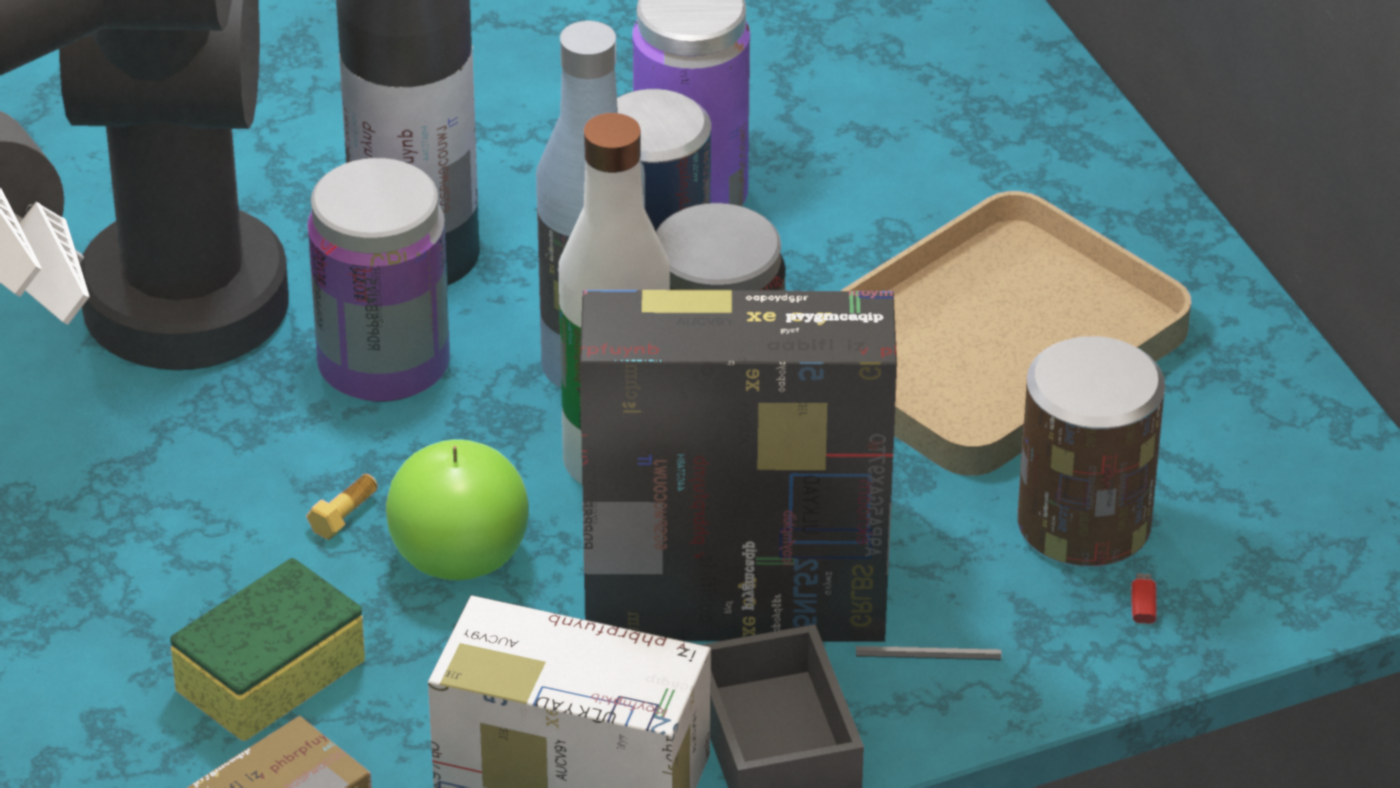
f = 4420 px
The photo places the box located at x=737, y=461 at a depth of 2.29 m.
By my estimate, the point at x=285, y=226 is 2.64 m from the camera.
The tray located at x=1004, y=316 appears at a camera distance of 2.57 m.
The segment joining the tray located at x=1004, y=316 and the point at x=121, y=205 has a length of 0.51 m.
